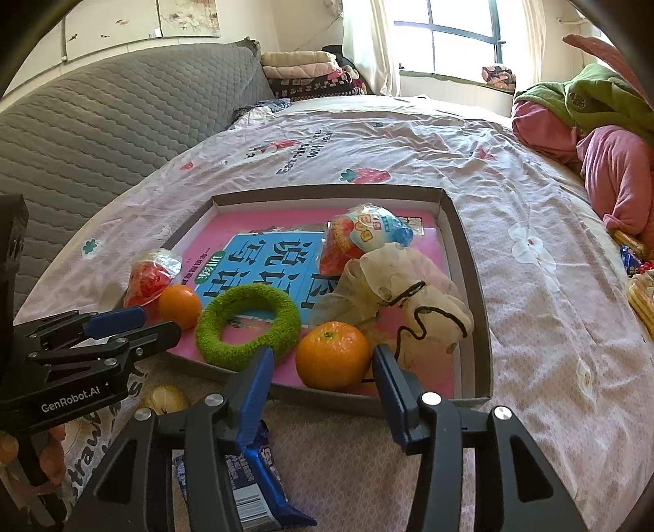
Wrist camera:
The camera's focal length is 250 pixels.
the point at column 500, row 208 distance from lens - 0.259 m.
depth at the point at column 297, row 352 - 0.129 m.
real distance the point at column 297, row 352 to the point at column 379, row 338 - 0.044 m.
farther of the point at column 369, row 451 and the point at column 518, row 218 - The point at column 518, row 218.
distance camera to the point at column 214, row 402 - 0.070 m.
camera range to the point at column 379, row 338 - 0.130 m.
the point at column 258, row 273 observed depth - 0.223 m.
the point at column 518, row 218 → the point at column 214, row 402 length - 0.353 m.
